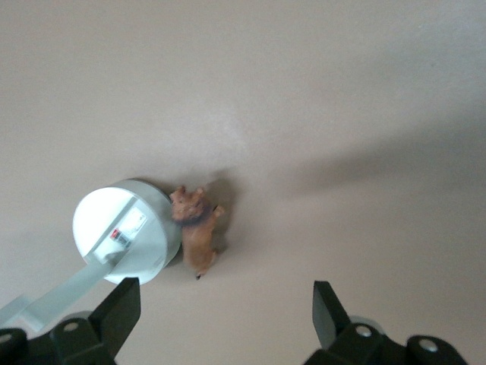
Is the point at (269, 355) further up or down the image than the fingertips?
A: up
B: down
B
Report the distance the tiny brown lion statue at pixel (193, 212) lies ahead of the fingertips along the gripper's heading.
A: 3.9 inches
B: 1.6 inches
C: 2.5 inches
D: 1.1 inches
A
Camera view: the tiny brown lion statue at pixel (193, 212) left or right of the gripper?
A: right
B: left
B
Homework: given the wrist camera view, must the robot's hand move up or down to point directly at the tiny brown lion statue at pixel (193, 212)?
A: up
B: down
A
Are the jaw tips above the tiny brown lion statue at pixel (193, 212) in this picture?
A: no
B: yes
A
